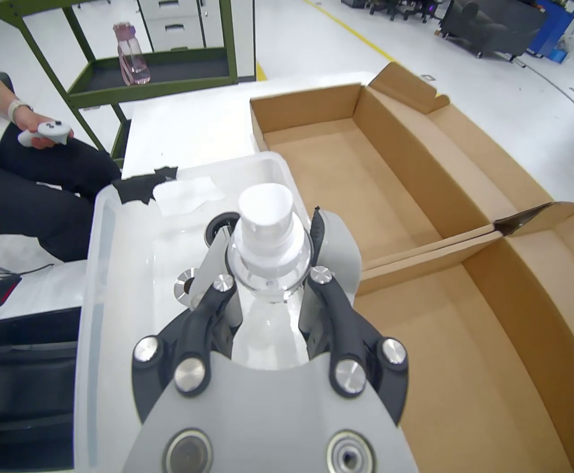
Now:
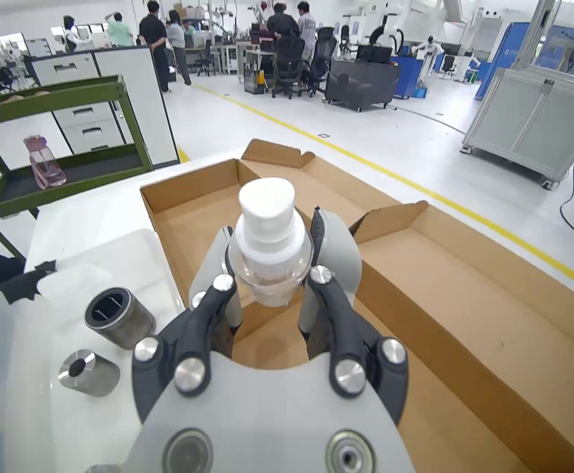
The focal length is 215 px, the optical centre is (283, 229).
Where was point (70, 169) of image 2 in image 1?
[154, 67]
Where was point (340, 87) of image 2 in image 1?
[463, 20]
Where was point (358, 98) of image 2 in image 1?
[482, 40]
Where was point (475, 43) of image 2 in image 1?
out of view
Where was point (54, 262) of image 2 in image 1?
[175, 169]
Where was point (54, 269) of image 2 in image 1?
[175, 177]
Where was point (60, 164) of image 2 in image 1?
[146, 60]
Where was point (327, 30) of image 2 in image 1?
out of view
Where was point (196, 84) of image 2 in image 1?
out of view
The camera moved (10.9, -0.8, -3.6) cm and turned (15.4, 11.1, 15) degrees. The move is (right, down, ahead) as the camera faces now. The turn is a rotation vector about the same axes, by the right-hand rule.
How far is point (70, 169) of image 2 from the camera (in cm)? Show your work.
Match in image 1: (154, 67)
Lens distortion: too large to triangulate
Estimated depth ≈ 95.6 cm
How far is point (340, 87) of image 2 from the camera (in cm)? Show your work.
Match in image 1: (463, 20)
Lens distortion: too large to triangulate
Estimated depth ≈ 288.7 cm
